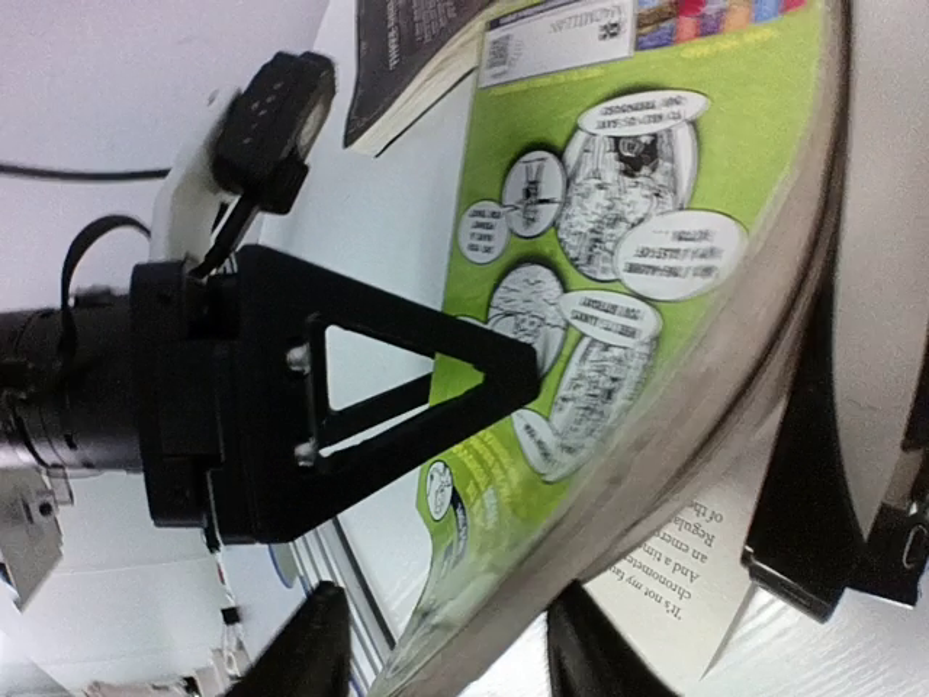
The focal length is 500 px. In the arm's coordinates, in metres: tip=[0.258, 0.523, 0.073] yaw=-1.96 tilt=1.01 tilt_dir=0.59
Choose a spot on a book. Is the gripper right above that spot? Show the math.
Book: at (646, 217)
Spot straight below the gripper: (650, 522)
Offset right in the image ≈ 0.016 m
Offset up in the image ≈ 0.083 m
Image right, in the arm's axes = (cos(yaw), sin(yaw)) = (cos(-1.96), sin(-1.96)) = (-0.379, -0.925)
Image up, in the arm's axes = (-sin(yaw), cos(yaw)) = (0.925, -0.379)
Move = offset right × image right + offset up × image up = 0.016 × (-0.379, -0.925) + 0.083 × (0.925, -0.379) = (0.071, -0.046) m
New position = tip + move = (0.258, 0.523) + (0.071, -0.046) = (0.329, 0.477) m
Distance to move = √(0.071² + (-0.046)²) = 0.085 m
Lined up (within 0.02 m)? 0.085 ≥ 0.02, so no
